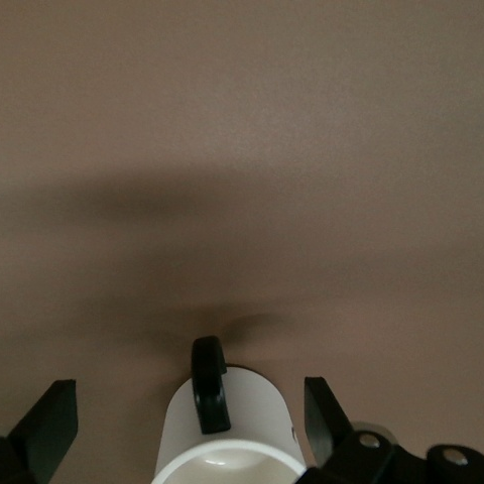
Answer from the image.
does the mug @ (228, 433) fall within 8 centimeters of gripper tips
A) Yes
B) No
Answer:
A) Yes
